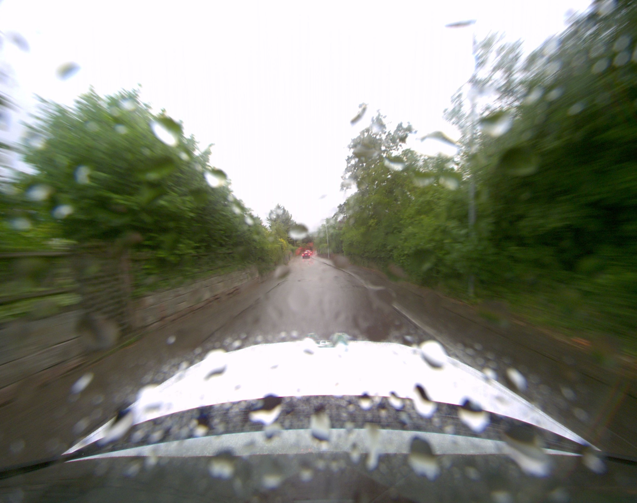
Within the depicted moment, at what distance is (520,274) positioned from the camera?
5.11 meters

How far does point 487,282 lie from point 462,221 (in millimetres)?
1545

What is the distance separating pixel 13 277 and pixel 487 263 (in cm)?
723

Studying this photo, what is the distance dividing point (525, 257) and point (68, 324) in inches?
281

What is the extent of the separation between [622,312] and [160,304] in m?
7.13

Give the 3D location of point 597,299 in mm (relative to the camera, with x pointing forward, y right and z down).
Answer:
(2986, 3436, 614)

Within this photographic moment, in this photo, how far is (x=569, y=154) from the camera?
3.07 metres

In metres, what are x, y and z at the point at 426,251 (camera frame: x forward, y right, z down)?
(6.52, 2.84, 0.04)

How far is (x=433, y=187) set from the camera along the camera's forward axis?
841cm

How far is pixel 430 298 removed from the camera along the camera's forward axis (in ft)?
20.8

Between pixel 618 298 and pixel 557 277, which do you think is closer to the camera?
pixel 618 298

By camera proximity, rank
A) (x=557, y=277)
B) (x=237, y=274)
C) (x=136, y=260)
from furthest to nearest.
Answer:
(x=237, y=274) > (x=136, y=260) > (x=557, y=277)

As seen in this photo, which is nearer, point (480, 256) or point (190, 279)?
point (480, 256)

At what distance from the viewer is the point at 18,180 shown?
105 inches

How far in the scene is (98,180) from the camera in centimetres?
426

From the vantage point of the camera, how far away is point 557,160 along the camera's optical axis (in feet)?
10.7

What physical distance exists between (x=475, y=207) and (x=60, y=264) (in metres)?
7.54

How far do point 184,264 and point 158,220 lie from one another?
150 centimetres

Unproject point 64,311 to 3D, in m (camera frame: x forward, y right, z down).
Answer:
(3.04, -3.30, 0.77)

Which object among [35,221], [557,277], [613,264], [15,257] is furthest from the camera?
[557,277]

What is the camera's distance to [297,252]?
7476cm

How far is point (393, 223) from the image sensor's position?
1085cm

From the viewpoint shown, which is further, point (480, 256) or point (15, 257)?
point (480, 256)
